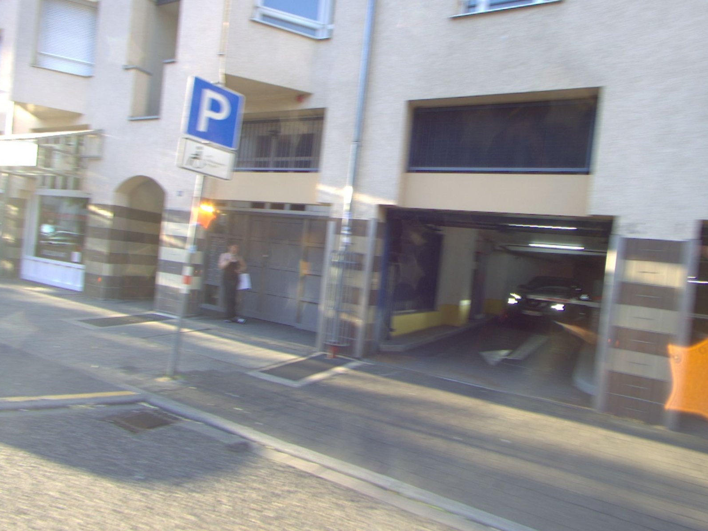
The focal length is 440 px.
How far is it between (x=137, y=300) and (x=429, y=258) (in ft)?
22.6

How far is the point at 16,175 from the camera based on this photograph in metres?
12.0

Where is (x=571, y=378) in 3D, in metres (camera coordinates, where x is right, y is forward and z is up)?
(3.48, 6.73, -1.74)

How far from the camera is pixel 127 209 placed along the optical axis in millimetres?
10164

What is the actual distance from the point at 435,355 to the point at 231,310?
13.2 feet

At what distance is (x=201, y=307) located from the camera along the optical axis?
34.1ft

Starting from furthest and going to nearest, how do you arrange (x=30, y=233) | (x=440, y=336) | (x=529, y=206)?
(x=30, y=233), (x=440, y=336), (x=529, y=206)

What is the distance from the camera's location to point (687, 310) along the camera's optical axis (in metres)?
4.58

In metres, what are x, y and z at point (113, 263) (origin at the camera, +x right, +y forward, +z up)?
(-5.30, 10.01, 0.04)

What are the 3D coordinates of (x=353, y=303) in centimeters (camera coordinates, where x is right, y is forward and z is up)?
(0, 668, -56)

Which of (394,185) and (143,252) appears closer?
(394,185)

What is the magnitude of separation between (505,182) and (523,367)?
3222mm

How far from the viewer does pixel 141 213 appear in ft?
35.1

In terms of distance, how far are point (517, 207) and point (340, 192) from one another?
270 centimetres

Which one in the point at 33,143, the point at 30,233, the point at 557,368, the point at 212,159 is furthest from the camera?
the point at 30,233

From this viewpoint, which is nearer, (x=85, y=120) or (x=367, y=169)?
(x=367, y=169)

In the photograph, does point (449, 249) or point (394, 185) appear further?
point (449, 249)

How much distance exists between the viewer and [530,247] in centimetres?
1402

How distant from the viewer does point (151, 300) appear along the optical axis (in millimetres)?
10854

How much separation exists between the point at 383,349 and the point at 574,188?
3.74 meters

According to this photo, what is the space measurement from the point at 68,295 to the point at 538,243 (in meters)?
12.2

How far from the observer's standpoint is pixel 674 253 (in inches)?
183

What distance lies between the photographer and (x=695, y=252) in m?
4.56
